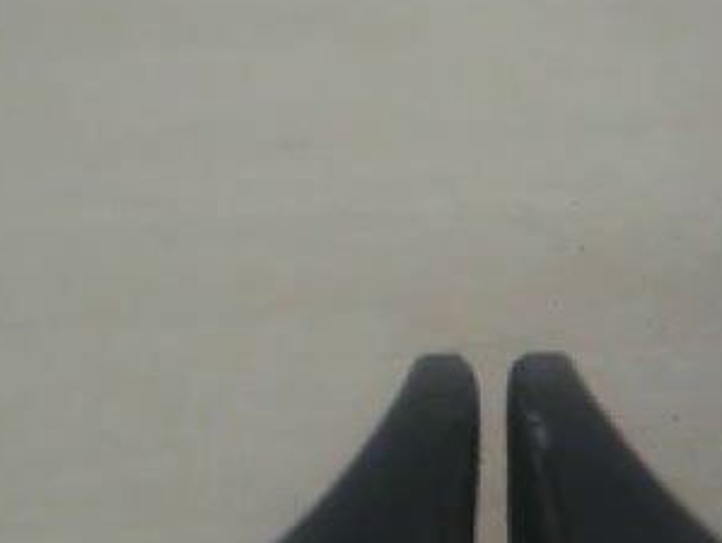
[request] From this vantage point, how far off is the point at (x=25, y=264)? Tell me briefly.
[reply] I'd say 0.450m.
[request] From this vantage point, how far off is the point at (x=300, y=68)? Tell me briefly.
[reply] I'd say 0.549m.
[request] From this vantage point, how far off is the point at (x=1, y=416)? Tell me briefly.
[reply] I'd say 0.390m.
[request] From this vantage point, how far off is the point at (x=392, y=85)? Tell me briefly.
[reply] I'd say 0.530m.
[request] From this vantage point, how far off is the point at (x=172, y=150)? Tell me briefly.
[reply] I'd say 0.503m.
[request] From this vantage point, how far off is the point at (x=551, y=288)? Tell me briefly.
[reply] I'd say 0.410m.
